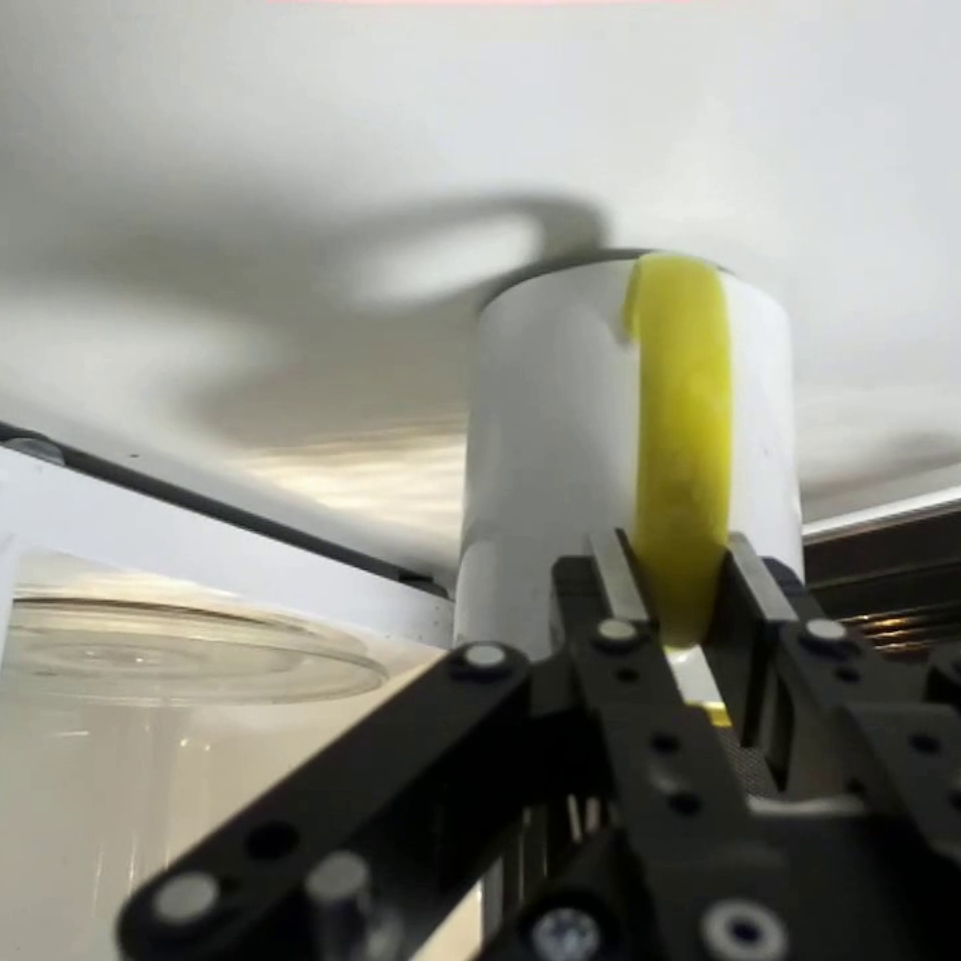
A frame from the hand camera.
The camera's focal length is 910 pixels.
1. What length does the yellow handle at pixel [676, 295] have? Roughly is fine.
3 inches.
